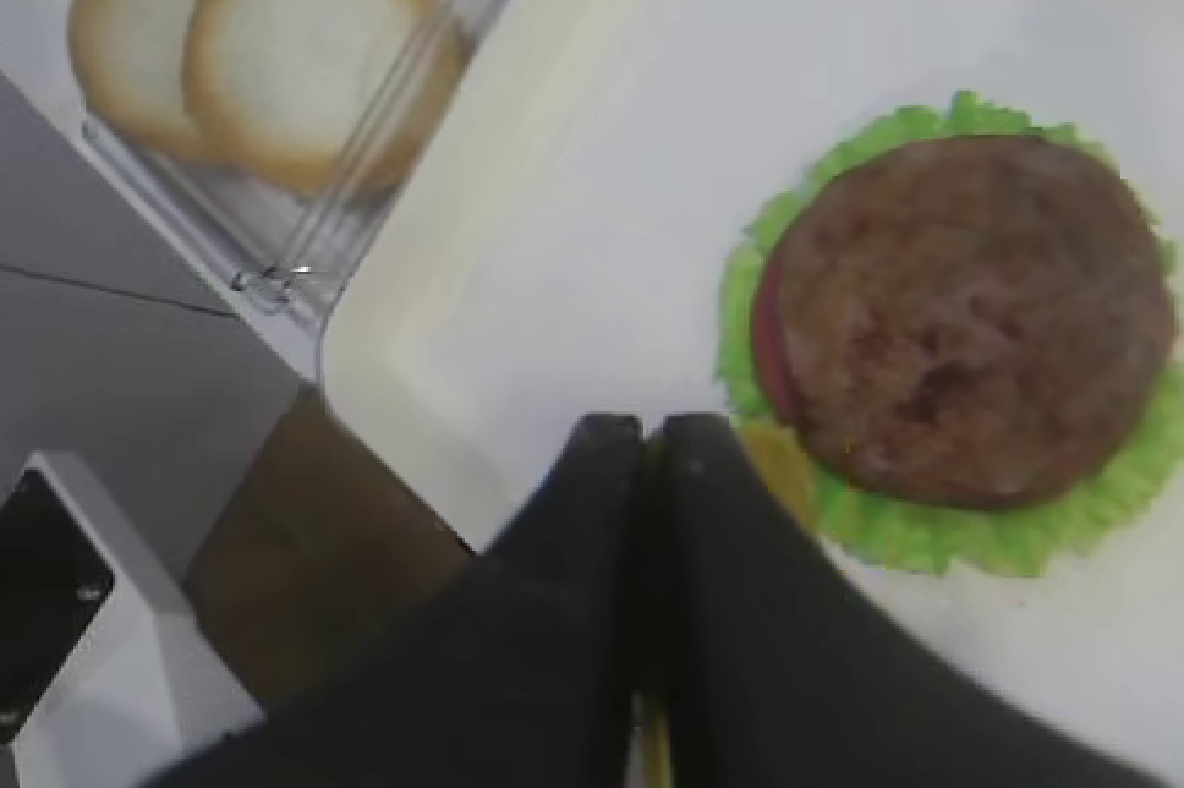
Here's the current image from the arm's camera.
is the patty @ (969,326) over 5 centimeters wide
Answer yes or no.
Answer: Yes.
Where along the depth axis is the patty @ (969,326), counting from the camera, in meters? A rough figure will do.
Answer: Around 0.27 meters.
